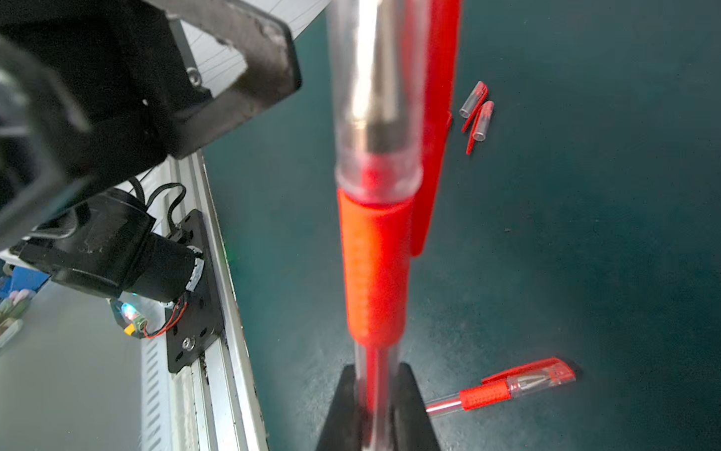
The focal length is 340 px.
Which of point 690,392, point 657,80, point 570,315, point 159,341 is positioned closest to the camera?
point 690,392

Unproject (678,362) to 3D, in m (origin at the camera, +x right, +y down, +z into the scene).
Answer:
(0.165, 0.066, 0.174)

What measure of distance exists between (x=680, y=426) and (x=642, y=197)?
119 millimetres

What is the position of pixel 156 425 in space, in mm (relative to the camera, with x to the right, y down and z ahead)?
(-196, 178, 348)

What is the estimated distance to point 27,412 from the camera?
48.4cm

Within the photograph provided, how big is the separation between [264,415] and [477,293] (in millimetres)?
197

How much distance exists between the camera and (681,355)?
0.175 metres

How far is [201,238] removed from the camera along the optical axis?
16.88 inches

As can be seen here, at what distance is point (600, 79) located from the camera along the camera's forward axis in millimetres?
255

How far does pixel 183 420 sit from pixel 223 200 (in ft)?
0.799

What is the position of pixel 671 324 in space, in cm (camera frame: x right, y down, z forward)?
(16.8, 5.0, 18.1)

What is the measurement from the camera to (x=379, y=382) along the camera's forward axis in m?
0.077

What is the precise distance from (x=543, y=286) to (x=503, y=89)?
17.5 centimetres

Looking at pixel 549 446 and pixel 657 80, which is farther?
pixel 657 80

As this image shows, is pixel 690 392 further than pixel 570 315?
No

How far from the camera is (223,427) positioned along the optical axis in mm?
306

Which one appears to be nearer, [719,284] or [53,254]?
[719,284]

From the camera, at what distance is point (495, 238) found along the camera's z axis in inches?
9.82

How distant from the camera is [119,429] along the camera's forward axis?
37.4 centimetres

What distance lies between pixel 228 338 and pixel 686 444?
0.340 m

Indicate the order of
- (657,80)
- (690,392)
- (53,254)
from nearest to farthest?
(690,392) → (657,80) → (53,254)

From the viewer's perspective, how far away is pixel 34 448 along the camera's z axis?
0.441 m

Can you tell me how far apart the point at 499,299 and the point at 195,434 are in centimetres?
28.5
